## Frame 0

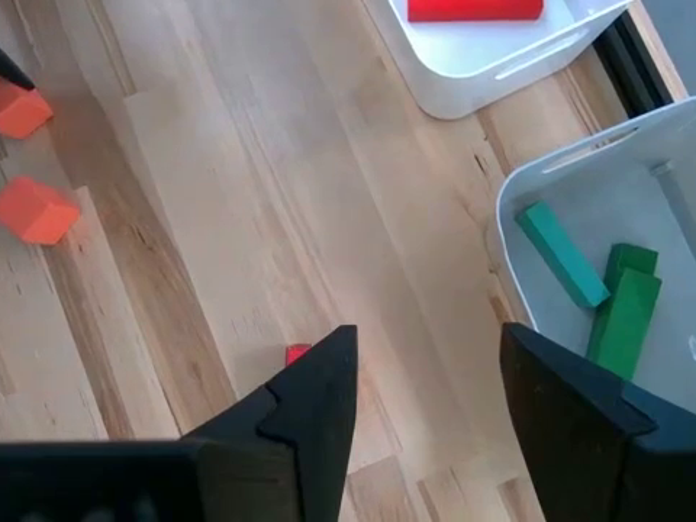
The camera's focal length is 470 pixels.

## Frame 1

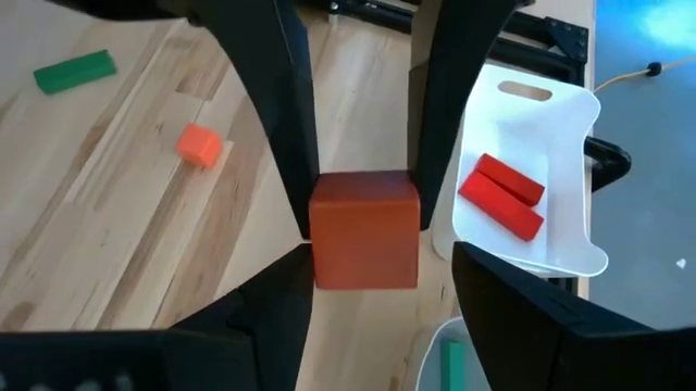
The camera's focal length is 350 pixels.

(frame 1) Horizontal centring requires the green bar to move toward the right.
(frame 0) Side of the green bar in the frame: right.
